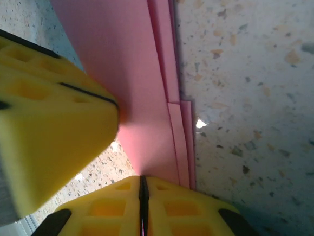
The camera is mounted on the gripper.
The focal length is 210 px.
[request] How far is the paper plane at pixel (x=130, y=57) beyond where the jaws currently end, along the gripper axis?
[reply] Approx. 12 millimeters.
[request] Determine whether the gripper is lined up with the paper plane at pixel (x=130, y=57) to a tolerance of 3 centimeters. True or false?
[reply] false
